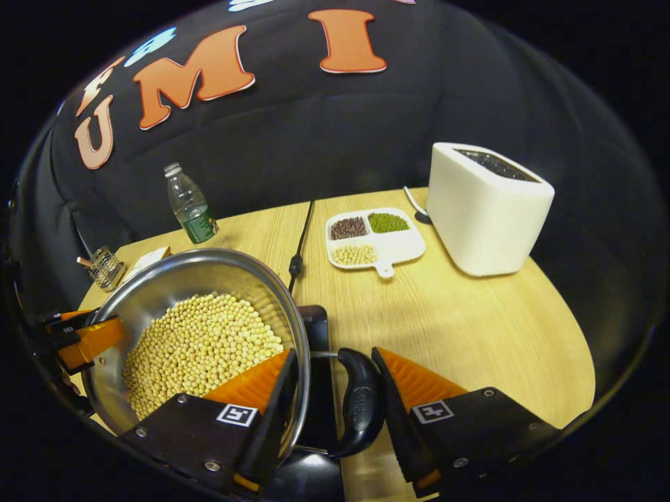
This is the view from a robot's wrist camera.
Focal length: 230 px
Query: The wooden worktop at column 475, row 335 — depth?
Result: about 0.205 m
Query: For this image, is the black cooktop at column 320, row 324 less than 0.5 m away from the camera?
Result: yes
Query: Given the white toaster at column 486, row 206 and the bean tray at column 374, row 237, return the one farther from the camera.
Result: the bean tray
